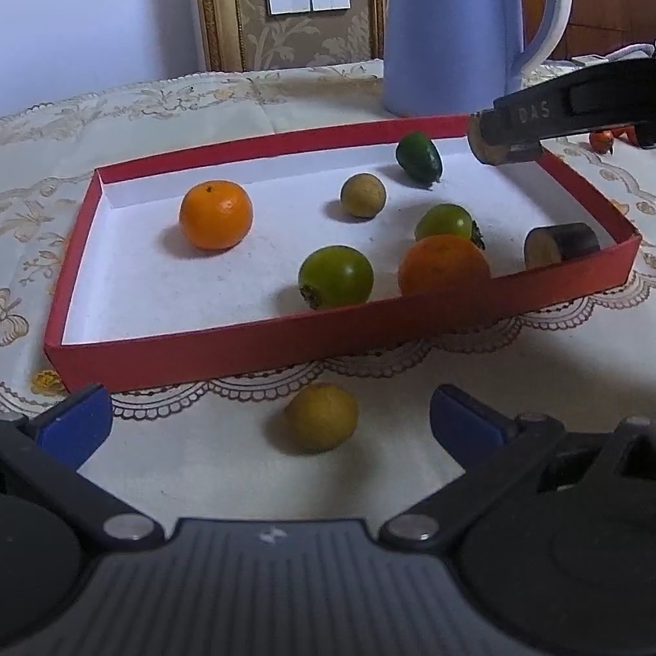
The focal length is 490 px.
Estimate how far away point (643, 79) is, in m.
0.112
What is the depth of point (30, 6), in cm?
78.0
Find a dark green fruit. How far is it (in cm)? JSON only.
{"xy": [418, 156], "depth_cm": 33.2}
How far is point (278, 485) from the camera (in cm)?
17.0
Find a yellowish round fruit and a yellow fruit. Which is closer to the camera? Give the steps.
Yellowish round fruit: pixel (362, 195), depth ~ 29.9 cm
Yellow fruit: pixel (322, 418), depth ~ 17.2 cm
Comparison: 17.2 < 29.9
Answer: yellow fruit
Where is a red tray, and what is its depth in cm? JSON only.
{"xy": [260, 355], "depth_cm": 20.6}
